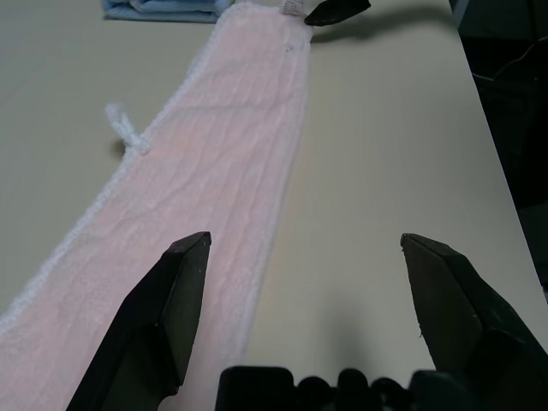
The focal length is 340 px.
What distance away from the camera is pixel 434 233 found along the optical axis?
0.202m

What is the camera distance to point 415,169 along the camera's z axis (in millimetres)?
239

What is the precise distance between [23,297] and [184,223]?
0.092m

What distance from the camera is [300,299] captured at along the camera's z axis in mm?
176

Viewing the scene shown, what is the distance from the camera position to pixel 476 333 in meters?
0.075

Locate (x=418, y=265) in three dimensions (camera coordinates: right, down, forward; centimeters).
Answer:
(4.6, 1.8, 10.9)

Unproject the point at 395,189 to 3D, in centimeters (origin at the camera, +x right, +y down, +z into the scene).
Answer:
(8.1, -1.3, 22.7)

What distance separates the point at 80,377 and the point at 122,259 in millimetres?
63

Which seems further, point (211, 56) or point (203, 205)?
point (211, 56)

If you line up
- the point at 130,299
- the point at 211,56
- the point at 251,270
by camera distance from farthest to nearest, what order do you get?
the point at 211,56
the point at 251,270
the point at 130,299

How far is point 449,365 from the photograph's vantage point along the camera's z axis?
0.085m

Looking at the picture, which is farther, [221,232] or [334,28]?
[334,28]

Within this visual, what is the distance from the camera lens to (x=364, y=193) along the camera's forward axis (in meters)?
0.225

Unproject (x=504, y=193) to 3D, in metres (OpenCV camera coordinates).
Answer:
(0.153, -0.011, 0.223)

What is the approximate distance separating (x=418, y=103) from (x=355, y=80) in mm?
63

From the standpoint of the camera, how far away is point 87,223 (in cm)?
21.0

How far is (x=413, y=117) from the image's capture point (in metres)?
0.280

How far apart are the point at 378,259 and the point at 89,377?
0.523 ft

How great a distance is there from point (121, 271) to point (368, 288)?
13.6 cm

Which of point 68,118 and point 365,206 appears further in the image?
point 68,118

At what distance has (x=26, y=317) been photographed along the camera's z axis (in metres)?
0.171

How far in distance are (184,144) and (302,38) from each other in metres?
0.216

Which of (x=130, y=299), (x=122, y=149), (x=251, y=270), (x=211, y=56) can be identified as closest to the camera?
(x=130, y=299)
